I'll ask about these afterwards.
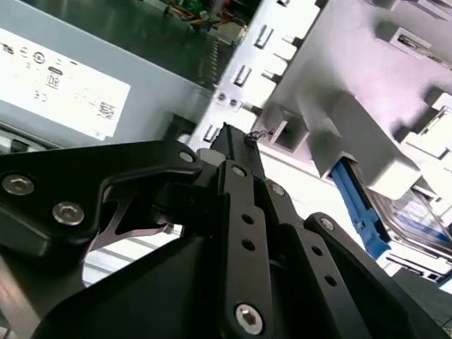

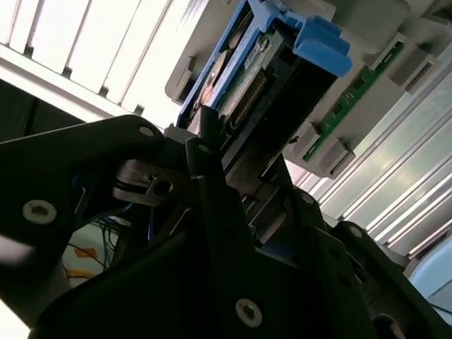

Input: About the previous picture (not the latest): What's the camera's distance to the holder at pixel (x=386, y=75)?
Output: 35.0 centimetres
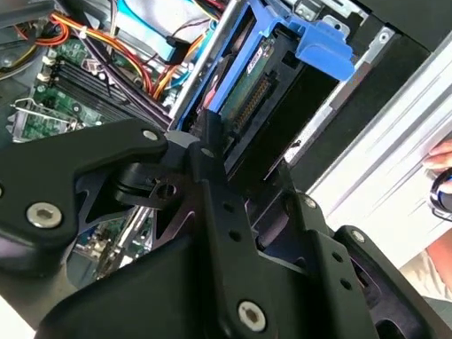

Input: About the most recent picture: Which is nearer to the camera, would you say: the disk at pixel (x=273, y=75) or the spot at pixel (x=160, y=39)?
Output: the disk at pixel (x=273, y=75)
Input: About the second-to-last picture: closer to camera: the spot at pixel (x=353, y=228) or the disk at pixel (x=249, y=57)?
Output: the spot at pixel (x=353, y=228)
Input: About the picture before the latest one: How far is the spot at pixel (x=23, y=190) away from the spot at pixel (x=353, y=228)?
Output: 10.3 centimetres
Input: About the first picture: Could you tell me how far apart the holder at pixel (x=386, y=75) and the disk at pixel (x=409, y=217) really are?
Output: 14.0 centimetres
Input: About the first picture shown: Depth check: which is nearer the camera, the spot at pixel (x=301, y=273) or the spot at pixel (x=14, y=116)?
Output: the spot at pixel (x=301, y=273)
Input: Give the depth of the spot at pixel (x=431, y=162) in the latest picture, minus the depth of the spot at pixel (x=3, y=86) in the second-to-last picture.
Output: -79.2 centimetres
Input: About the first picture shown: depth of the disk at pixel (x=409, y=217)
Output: 31.0 centimetres
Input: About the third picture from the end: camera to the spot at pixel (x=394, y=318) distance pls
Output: 9.1 centimetres
